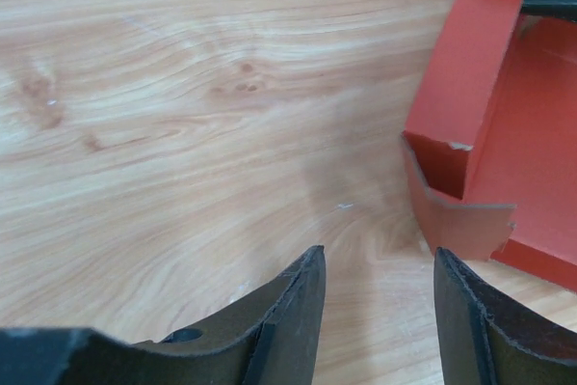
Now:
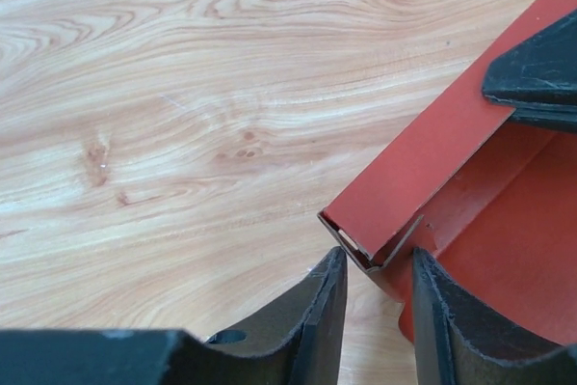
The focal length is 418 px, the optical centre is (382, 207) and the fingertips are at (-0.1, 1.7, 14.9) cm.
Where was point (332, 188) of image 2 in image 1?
[351, 123]
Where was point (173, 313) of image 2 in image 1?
[192, 267]
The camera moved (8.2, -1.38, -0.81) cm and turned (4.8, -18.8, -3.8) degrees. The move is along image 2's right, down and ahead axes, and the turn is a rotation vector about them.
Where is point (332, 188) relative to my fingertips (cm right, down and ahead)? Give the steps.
Match in image 1: (351, 123)
Lens distortion: small
Without the rotation = (351, 123) rotated by (-4.8, 18.8, 3.8) degrees = (495, 160)
Shift in x = 495 - 332 = 163 px
Pixels from centre = 495 - 382 = 113 px
Depth = (focal length * move right - pixels from centre * move ahead) / shift = (418 * 8.2 - 113 * (-0.81)) / 163 = (3427.6 - (-91.53)) / 163 = 3519.13 / 163 = 21.6 cm
Right of the camera = (x - centre x) * depth / focal length = (332 - 382) * 21.6 / 418 = -2.6 cm
Down from the camera = (y - centre y) * depth / focal length = (188 - 207) * 21.6 / 418 = -1.0 cm
From the fingertips = (right, down, depth) - fingertips = (-2.6, -1.0, 21.6) - (-0.1, 1.7, 14.9) = (-2.5, -2.7, 6.7) cm
Between the fingers? no
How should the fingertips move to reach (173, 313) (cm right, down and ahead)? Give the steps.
Match in image 1: (192, 267)
Lens distortion: small
Without the rotation = (192, 267) rotated by (-4.8, 18.8, 3.8) degrees = (335, 289)
Shift in x = 335 - 173 = 162 px
Pixels from centre = 335 - 382 = -47 px
Depth = (focal length * move right - pixels from centre * move ahead) / shift = (418 * 8.2 - (-47) * (-0.81)) / 162 = (3427.6 - 38.07) / 162 = 3389.53 / 162 = 20.9 cm
Right of the camera = (x - centre x) * depth / focal length = (173 - 382) * 20.9 / 418 = -10.4 cm
Down from the camera = (y - centre y) * depth / focal length = (313 - 207) * 20.9 / 418 = 5.3 cm
From the fingertips = (right, down, depth) - fingertips = (-10.4, 5.3, 20.9) - (-0.1, 1.7, 14.9) = (-10.3, 3.6, 6.0) cm
Between the fingers? no
